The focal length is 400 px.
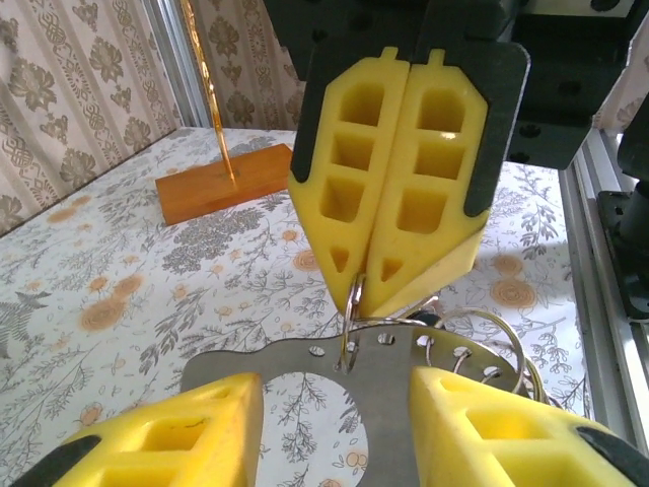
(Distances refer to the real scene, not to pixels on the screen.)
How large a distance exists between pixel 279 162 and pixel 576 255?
40.5 cm

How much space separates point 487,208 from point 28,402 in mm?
393

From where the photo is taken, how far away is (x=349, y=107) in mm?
102

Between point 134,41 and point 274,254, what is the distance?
555 millimetres

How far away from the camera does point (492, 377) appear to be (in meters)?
0.098

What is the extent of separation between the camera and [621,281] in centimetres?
35.2

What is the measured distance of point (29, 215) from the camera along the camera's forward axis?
1.937ft

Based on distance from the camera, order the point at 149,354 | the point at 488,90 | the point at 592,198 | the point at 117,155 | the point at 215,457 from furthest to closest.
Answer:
1. the point at 117,155
2. the point at 592,198
3. the point at 149,354
4. the point at 488,90
5. the point at 215,457

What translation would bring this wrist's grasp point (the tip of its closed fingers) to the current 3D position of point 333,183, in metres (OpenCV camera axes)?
(0.000, -0.050, 0.007)

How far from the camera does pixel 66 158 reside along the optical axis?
24.84 inches

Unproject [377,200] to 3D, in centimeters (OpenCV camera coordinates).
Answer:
(1.2, -1.1, 9.6)

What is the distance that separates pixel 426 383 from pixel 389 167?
1.93 inches

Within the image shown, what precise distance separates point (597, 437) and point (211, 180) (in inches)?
22.56

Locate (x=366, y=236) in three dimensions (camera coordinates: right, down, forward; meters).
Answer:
(0.009, -0.002, 0.096)

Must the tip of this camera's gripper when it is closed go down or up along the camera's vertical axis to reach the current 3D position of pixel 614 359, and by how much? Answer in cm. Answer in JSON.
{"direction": "down", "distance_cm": 5.4}

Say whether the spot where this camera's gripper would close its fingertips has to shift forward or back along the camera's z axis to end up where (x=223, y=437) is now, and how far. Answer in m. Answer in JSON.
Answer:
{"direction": "back", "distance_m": 0.028}

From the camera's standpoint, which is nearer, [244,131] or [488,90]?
[488,90]

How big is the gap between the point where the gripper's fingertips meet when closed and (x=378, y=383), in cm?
1.3

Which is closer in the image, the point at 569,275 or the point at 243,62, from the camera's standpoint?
the point at 569,275

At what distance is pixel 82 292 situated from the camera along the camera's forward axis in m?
0.429

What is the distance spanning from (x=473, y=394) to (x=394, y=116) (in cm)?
6.4

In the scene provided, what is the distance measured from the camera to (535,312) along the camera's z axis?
0.340 metres

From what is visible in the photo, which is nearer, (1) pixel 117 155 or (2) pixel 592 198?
(2) pixel 592 198

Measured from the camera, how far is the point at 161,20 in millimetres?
741

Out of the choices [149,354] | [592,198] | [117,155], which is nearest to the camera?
[149,354]

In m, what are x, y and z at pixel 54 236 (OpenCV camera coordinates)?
(-0.372, -0.010, 0.531)

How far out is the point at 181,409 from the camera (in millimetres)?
73
